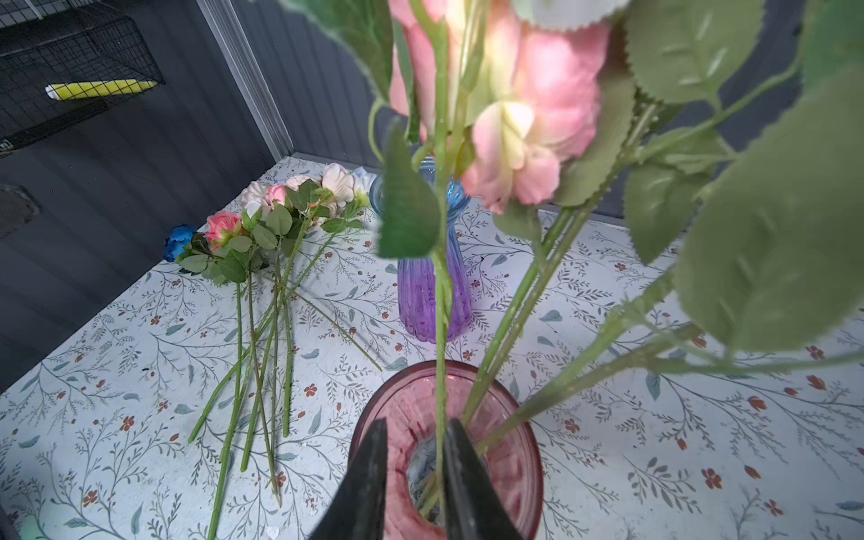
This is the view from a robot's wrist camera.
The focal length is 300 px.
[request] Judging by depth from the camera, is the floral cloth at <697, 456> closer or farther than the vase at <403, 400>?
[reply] farther
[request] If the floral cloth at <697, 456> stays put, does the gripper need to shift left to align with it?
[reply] nope
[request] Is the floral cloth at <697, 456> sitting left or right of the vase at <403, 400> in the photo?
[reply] right
